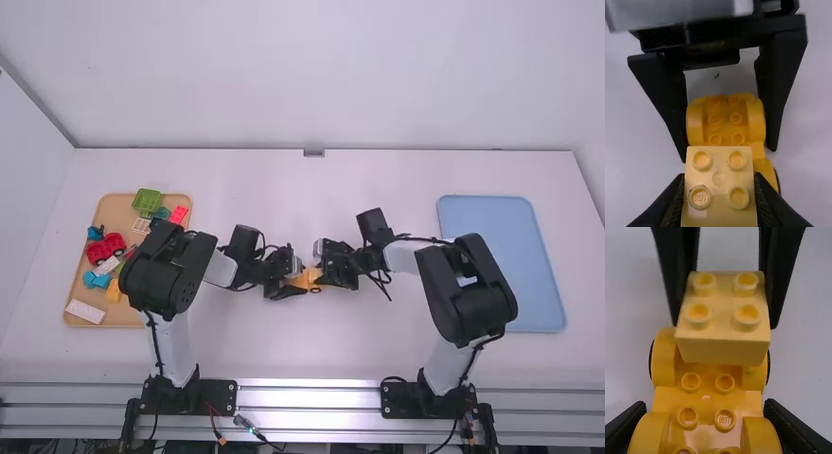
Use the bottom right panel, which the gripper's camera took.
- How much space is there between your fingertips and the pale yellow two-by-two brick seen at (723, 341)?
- 1.9 in
